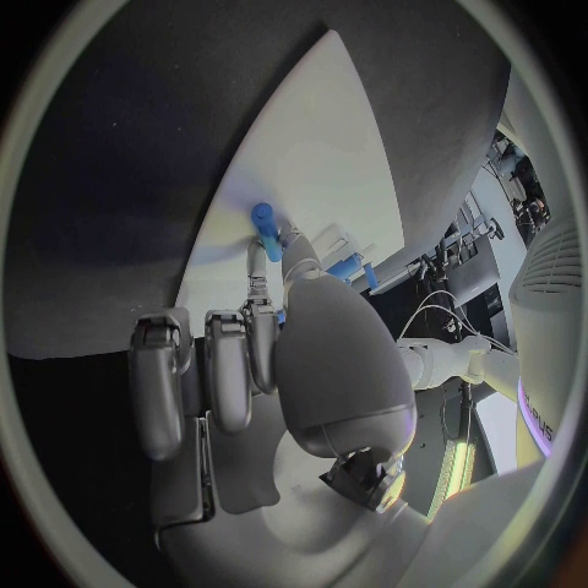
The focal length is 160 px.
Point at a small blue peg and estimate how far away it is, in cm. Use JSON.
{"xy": [263, 219], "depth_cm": 10.1}
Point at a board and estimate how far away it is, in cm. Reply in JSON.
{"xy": [319, 136], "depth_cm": 7.3}
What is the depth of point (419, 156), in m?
0.102
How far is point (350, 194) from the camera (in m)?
0.122
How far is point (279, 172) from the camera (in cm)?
8.5
